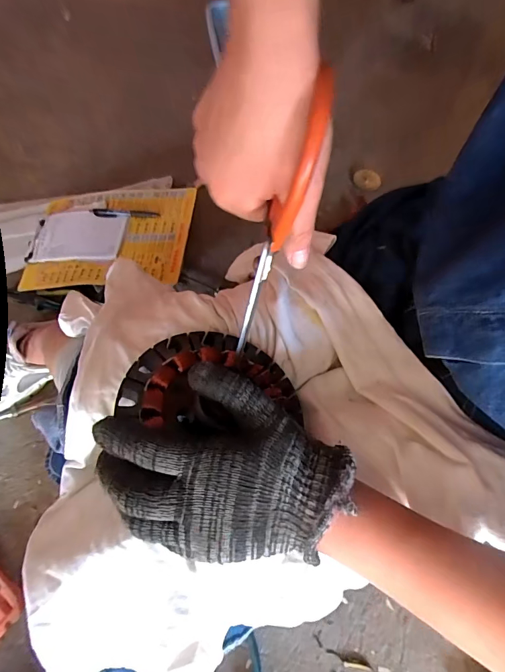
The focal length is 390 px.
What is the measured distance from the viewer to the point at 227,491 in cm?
22.5

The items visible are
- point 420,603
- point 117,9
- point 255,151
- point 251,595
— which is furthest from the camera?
point 117,9

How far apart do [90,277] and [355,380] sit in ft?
1.669

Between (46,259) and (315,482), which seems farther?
(46,259)

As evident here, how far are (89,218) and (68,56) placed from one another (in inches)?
19.76

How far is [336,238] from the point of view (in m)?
0.387

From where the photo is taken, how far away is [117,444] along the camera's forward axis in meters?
0.240

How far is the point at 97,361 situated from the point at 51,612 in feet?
0.557

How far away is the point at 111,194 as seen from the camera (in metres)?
0.739

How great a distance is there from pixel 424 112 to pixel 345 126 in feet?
0.901

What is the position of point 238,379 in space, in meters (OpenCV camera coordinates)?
(-0.009, 0.029, 0.255)

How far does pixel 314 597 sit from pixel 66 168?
95.1 cm

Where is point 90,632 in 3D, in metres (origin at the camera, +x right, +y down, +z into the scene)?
(-0.105, 0.193, 0.255)

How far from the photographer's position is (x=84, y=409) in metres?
0.297

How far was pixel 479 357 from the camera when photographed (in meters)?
0.206

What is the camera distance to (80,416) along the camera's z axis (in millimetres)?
296

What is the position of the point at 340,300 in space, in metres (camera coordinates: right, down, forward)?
(0.078, -0.032, 0.349)

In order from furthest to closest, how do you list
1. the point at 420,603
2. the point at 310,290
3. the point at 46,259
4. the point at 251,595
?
the point at 46,259
the point at 310,290
the point at 251,595
the point at 420,603

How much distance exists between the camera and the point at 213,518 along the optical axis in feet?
0.743

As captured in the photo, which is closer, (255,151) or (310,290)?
(255,151)

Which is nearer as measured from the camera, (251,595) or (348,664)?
(251,595)

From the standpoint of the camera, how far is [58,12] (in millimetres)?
1055

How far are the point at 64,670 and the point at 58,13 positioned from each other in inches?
55.51
